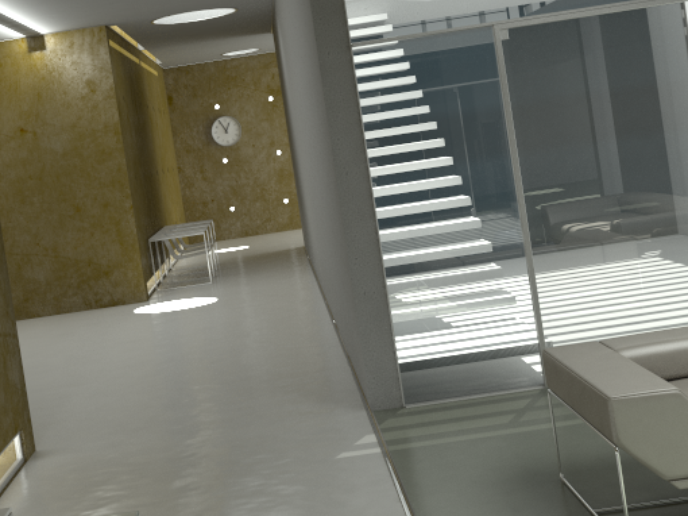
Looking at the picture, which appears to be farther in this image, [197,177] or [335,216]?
[197,177]

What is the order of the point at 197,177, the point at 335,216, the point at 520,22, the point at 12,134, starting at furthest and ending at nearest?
the point at 197,177 > the point at 12,134 > the point at 335,216 > the point at 520,22

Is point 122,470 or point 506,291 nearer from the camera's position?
point 122,470

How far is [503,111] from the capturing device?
6955mm

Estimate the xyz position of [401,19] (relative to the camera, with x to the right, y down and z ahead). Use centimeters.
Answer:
(33, -137, 686)

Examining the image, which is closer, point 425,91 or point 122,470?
point 122,470

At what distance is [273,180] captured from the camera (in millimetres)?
21946

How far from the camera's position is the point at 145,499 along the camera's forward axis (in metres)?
5.86

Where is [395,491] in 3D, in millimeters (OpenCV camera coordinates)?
(226, 1038, 5488)

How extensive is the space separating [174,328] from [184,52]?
8512mm

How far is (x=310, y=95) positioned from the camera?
8.50 metres

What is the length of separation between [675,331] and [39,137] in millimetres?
10046

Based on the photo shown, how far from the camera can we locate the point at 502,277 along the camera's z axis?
7043 millimetres

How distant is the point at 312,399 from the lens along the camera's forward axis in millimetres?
7598

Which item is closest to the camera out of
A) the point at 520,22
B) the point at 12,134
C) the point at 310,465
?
the point at 310,465

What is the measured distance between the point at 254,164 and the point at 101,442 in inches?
590

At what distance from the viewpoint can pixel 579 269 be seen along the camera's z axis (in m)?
7.03

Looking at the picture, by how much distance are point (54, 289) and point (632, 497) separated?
1008cm

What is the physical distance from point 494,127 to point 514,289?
94 cm

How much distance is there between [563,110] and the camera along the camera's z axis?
22.8ft

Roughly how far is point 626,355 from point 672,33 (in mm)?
2614

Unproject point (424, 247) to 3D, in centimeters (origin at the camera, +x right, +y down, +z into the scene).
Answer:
(46, -6, 700)

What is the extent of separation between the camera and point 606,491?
5127 millimetres
